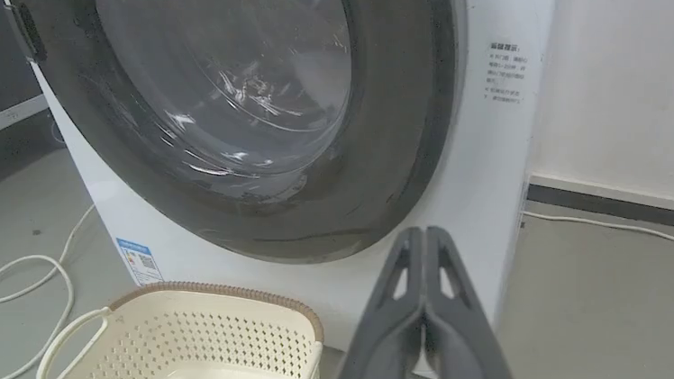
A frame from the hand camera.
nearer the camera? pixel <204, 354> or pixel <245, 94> pixel <245, 94>
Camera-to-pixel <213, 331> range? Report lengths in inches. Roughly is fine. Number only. 26
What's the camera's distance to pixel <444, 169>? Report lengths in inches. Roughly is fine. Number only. 16
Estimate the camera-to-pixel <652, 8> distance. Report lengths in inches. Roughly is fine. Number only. 27
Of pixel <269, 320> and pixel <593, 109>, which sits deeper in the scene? pixel <593, 109>
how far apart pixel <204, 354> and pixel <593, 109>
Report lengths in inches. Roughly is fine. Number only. 32
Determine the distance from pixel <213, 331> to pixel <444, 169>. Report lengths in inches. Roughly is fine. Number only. 17
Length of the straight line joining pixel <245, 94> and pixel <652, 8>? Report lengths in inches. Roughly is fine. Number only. 27
